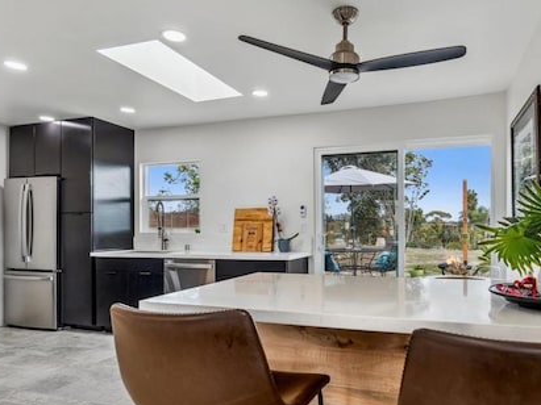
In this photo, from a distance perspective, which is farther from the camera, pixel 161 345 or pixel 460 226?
pixel 460 226

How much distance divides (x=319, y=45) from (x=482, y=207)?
232 cm

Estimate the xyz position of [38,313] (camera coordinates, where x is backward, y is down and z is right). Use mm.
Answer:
(-5160, 1305, -2657)

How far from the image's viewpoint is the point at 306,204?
4715 mm

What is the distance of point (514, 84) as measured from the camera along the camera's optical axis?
136 inches

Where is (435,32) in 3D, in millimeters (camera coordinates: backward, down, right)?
(-2706, -1111, 1080)

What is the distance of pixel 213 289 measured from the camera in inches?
64.7

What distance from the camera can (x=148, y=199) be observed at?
5.64 metres

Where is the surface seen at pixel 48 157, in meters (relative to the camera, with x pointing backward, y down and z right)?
(-5.37, -0.52, -2.60)

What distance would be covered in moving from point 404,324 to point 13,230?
5494 millimetres

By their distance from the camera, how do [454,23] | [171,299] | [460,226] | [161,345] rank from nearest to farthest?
[161,345]
[171,299]
[454,23]
[460,226]

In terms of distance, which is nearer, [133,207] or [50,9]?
[50,9]

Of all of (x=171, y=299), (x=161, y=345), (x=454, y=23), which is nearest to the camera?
(x=161, y=345)

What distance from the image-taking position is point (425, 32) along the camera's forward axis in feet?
8.90

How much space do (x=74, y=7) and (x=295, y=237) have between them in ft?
9.55

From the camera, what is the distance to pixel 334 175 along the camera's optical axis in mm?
4657

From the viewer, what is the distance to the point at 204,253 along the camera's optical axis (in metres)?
4.75

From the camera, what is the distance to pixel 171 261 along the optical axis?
15.2 ft

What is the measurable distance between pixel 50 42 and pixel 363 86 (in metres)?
2.41

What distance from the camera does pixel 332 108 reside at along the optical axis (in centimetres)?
455

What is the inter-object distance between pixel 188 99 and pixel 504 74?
115 inches

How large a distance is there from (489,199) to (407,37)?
78.9 inches

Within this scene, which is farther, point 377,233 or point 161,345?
point 377,233
